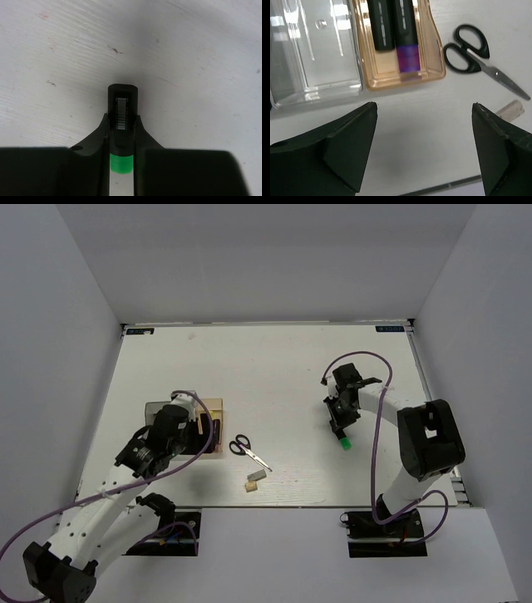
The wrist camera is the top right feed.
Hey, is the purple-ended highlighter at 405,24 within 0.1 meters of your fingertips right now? No.
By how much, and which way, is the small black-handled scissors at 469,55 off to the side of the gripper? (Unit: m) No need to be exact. 0.06 meters to the right.
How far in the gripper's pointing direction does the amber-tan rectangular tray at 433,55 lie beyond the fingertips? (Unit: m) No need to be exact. 0.10 meters.
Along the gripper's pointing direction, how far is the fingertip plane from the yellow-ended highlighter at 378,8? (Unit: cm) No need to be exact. 13 centimeters.
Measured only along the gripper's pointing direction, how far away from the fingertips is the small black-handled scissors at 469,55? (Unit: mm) 126 millimeters.
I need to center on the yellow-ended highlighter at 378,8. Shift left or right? Left.
